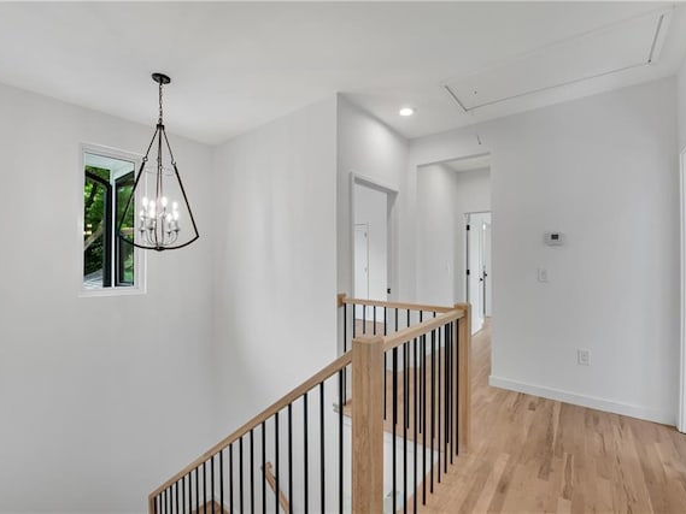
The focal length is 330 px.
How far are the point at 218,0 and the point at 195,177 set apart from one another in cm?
275

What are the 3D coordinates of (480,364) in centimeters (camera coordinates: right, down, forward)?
(170, 132, 404)

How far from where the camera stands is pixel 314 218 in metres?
3.17

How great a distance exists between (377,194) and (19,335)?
4778 mm

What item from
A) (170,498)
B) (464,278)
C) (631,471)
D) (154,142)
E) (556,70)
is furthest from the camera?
(464,278)

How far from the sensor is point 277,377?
3.58 m

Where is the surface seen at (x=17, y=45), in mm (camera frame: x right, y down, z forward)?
(-2200, -1437, 2309)

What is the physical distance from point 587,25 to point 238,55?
7.57ft

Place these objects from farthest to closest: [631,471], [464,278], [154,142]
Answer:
[464,278] → [154,142] → [631,471]

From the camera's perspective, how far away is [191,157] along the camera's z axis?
426 centimetres

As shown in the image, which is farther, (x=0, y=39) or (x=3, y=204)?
(x=3, y=204)

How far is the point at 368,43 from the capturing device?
223cm

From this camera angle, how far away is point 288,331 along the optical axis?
3469 mm

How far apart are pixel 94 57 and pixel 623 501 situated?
4368mm

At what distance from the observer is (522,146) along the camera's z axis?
3.25 m

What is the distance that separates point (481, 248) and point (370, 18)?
5147 mm

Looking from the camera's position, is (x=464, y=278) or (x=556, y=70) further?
(x=464, y=278)

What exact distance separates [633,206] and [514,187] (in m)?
0.96

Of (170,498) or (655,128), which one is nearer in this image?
(655,128)

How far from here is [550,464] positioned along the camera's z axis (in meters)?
2.08

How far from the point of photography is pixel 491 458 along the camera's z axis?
2165 mm

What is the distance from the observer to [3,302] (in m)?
2.87

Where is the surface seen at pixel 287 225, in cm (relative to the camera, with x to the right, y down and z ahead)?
(-57, -33, 346)
